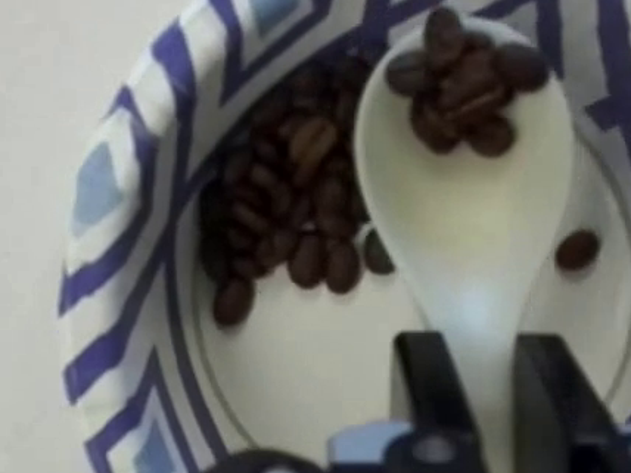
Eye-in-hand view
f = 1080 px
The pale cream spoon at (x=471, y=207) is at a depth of 19.1 centimetres.
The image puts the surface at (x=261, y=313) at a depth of 22.9 centimetres.
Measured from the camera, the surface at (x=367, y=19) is 21.5 centimetres away.
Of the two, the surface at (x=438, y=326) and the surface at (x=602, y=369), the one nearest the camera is the surface at (x=438, y=326).
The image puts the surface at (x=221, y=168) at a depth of 21.7 centimetres.
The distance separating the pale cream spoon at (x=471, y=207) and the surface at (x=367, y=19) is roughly 4.7 centimetres.
